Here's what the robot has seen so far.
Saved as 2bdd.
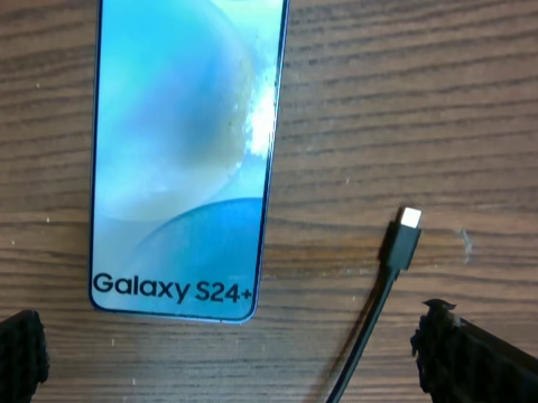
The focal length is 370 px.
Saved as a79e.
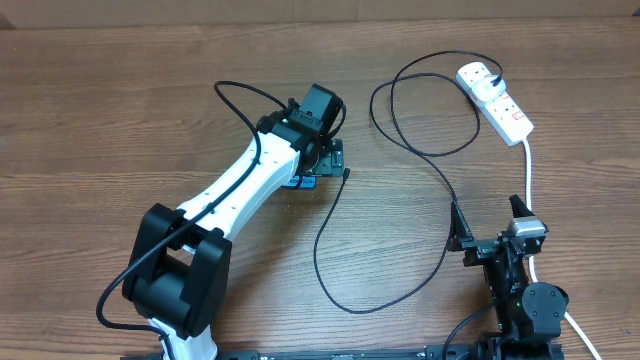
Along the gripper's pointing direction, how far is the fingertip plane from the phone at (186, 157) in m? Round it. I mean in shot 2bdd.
roughly 0.07 metres

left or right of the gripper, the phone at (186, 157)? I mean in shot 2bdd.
left

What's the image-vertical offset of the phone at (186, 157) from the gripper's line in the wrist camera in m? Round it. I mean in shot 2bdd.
up by 0.02 metres

